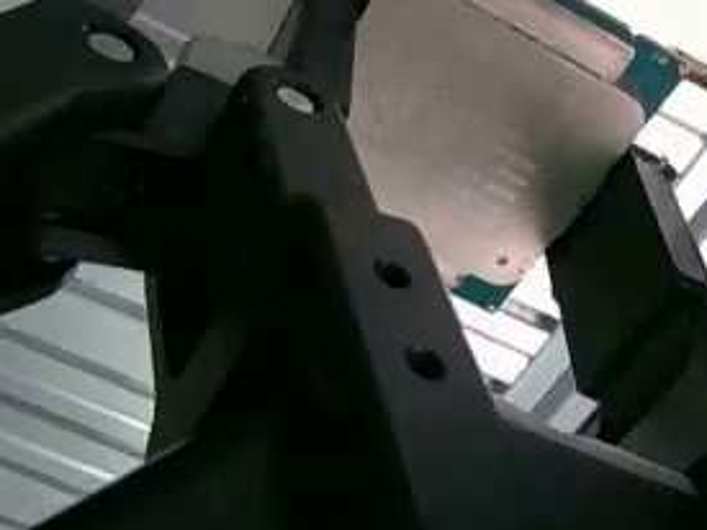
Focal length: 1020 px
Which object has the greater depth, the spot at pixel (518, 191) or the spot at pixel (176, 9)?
the spot at pixel (176, 9)
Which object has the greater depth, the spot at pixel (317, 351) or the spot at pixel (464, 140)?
the spot at pixel (464, 140)
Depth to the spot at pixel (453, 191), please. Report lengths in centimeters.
15.3 cm
